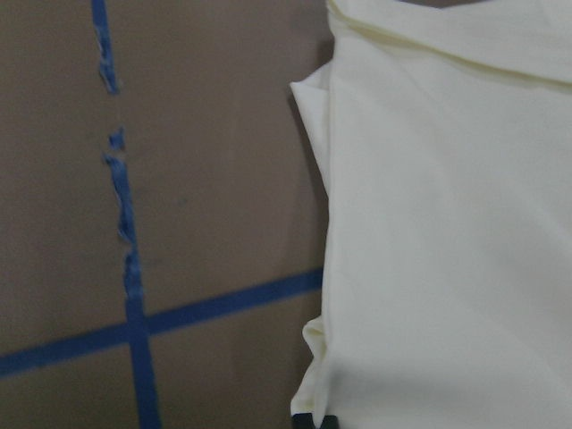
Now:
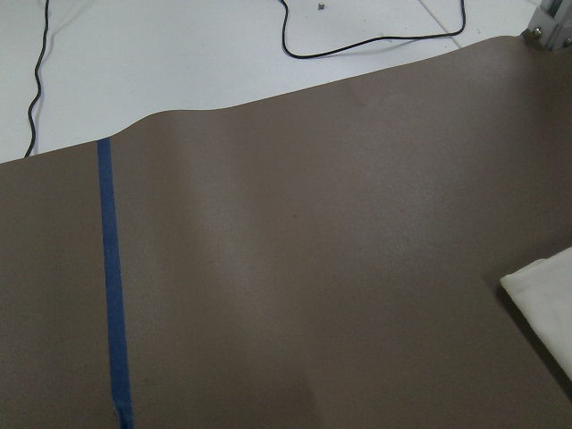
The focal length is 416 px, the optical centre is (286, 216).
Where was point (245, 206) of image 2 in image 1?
out of view
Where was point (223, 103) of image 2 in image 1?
out of view
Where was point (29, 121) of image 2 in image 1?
out of view
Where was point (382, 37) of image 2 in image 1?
out of view
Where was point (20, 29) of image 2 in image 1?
out of view
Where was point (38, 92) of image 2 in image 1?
out of view
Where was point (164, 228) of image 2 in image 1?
out of view
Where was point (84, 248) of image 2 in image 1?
out of view
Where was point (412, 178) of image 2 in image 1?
out of view
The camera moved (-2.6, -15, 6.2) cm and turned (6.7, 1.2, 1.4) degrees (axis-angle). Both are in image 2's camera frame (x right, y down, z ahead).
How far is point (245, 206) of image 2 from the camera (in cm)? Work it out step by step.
Match in image 1: out of view, so can't triangulate
Estimated depth ~ 28.3 cm
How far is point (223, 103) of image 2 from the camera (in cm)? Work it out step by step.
Match in image 1: out of view, so can't triangulate
Estimated depth ~ 49.3 cm
